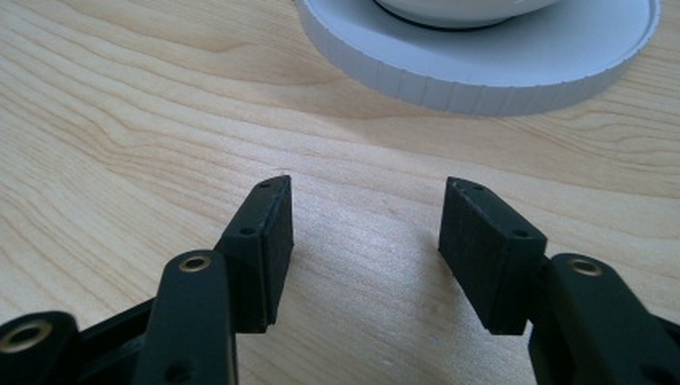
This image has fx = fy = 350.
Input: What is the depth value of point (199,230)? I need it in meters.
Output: 0.114 m.
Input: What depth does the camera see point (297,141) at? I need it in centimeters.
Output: 13.2 cm.
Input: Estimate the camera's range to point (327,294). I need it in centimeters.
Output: 10.2 cm.
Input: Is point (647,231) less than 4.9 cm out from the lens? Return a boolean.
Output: False
